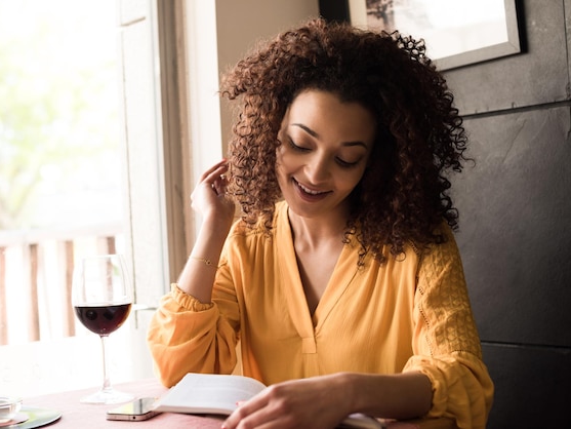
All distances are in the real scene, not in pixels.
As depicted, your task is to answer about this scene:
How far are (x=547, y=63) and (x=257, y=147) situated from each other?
73cm

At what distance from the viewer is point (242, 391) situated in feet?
4.17

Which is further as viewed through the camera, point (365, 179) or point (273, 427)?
point (365, 179)

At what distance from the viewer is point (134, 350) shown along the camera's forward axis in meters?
2.32

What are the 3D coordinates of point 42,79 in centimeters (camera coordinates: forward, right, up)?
(213, -68, 38)

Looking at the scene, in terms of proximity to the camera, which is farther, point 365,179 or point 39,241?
point 39,241

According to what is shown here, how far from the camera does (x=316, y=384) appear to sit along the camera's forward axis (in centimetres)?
114

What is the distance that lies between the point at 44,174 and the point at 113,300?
82cm

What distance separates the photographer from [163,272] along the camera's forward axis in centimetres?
236

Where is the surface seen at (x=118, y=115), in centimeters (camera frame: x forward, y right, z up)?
(236, -52, 31)

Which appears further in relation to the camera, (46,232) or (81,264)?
(46,232)

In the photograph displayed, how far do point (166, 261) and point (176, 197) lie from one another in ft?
0.65

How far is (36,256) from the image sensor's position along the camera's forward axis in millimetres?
2132

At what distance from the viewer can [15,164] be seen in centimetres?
207

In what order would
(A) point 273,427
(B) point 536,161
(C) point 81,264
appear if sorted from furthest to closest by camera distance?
(B) point 536,161 → (C) point 81,264 → (A) point 273,427

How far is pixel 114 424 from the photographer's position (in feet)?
4.00

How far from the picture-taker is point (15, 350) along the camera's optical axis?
6.79 feet

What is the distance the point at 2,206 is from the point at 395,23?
120 cm

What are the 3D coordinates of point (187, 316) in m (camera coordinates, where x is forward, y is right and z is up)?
(1.59, -0.20, -0.21)

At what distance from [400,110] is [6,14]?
1143 mm

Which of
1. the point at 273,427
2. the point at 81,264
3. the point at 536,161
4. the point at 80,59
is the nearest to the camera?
the point at 273,427

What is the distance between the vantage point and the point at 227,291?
174cm

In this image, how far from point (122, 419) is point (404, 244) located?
663mm
